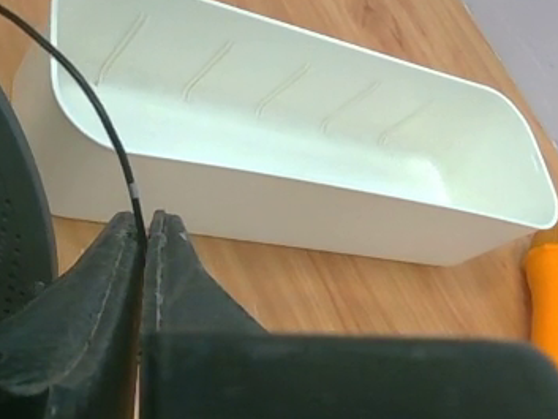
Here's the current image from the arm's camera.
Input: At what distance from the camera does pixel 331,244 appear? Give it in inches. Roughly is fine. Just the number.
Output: 16
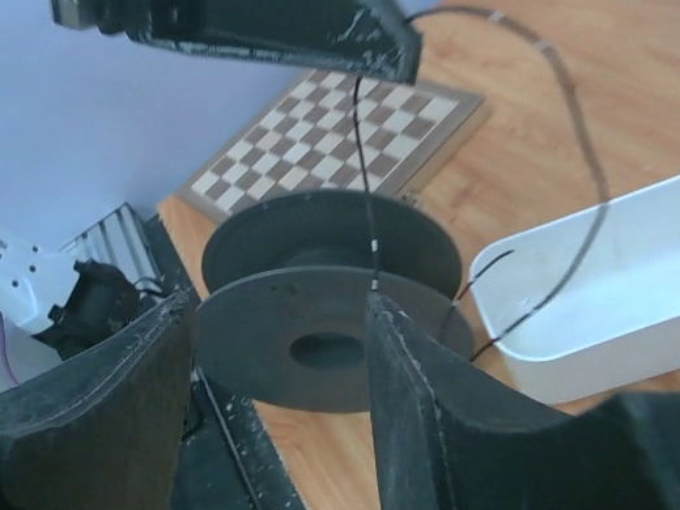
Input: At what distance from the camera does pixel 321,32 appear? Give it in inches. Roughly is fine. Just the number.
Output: 6
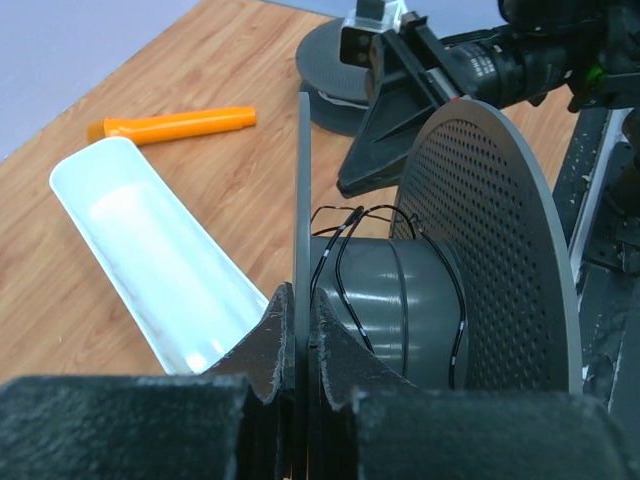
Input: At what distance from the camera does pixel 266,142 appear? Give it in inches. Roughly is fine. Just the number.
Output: 24
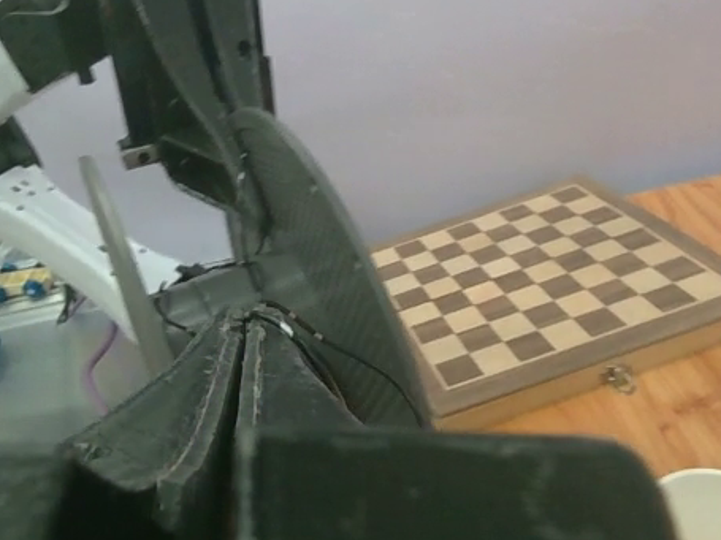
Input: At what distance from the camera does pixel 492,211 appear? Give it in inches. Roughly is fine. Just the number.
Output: 31
